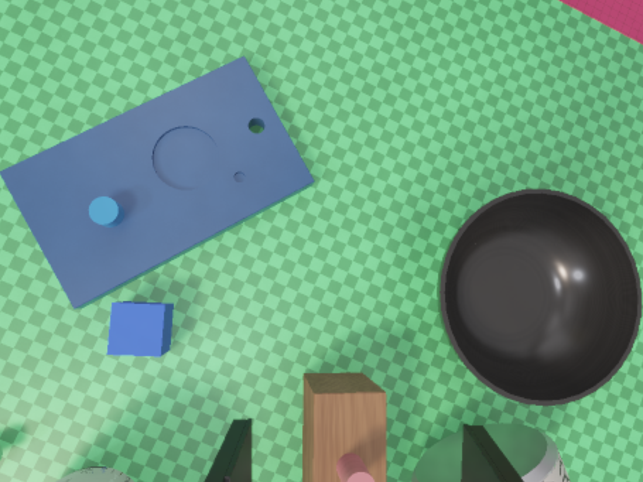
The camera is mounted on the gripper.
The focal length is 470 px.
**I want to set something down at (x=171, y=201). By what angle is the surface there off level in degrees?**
0

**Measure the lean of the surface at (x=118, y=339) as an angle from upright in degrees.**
90

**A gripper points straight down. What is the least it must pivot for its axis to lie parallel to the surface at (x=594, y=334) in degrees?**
31

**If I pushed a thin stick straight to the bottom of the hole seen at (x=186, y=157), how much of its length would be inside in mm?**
3

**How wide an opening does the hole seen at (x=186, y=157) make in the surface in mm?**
41

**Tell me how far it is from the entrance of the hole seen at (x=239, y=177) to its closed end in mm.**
3

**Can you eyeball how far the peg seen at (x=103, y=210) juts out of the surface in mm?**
13

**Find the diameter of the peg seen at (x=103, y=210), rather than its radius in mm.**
17

